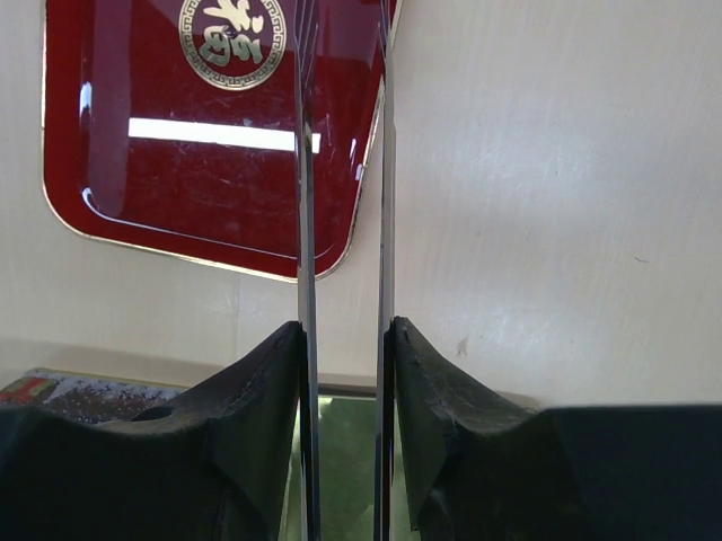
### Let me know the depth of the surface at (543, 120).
23.7 centimeters.

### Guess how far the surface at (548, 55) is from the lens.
22.9 centimeters.

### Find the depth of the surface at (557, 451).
3.3 centimeters.

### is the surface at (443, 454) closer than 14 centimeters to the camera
Yes.

